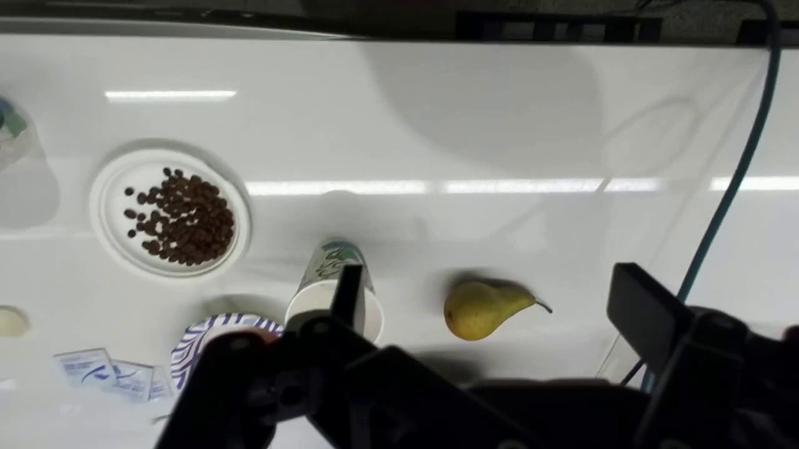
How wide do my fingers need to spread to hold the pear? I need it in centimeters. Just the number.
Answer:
5.7
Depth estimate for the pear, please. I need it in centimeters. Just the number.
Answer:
48.8
